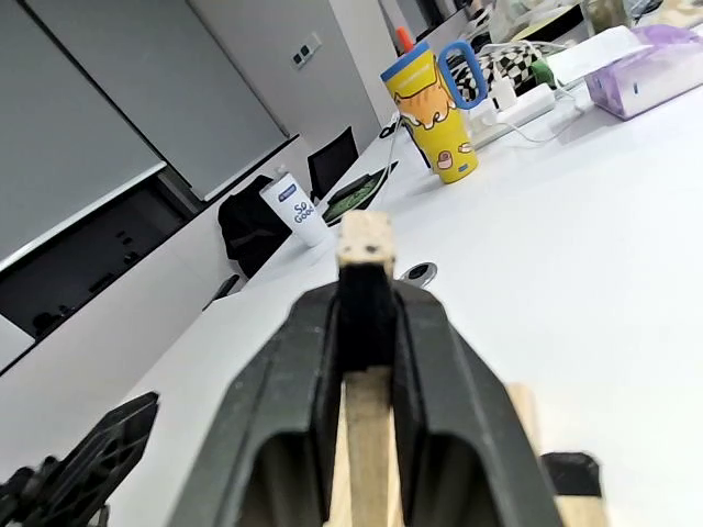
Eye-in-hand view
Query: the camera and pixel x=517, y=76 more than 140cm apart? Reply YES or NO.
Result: NO
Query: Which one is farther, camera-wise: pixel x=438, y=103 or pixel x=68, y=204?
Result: pixel x=68, y=204
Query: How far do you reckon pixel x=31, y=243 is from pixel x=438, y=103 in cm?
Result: 192cm
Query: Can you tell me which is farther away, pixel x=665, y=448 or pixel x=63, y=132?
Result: pixel x=63, y=132
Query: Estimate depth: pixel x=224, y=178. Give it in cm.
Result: 230cm
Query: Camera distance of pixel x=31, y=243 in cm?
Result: 152cm
